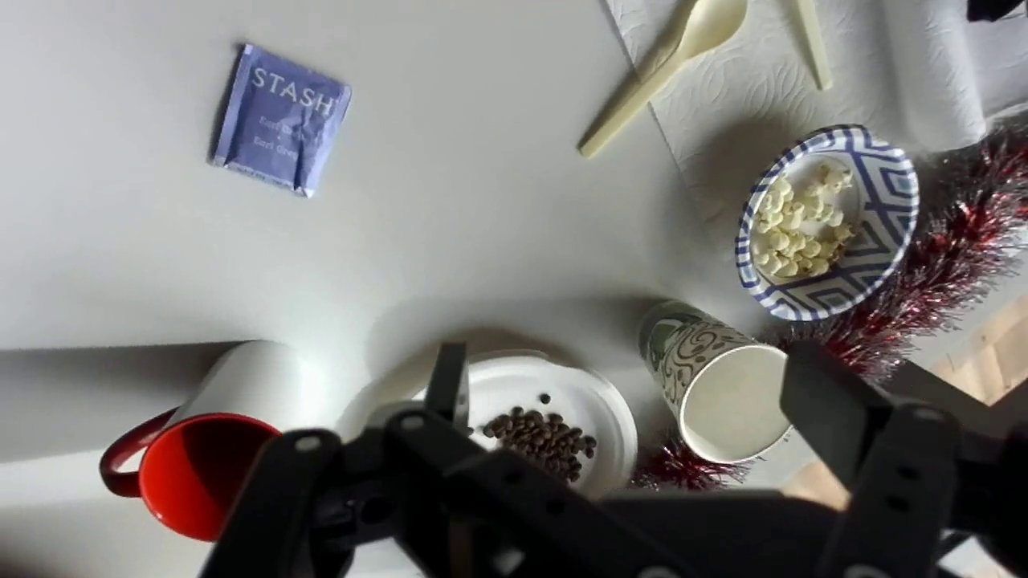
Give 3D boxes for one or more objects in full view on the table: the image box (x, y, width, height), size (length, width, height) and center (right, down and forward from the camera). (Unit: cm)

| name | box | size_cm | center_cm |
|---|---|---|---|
| patterned paper bowl | [736, 125, 183, 196] | [14.2, 11.2, 5.4] | [22.7, -5.0, 44.1] |

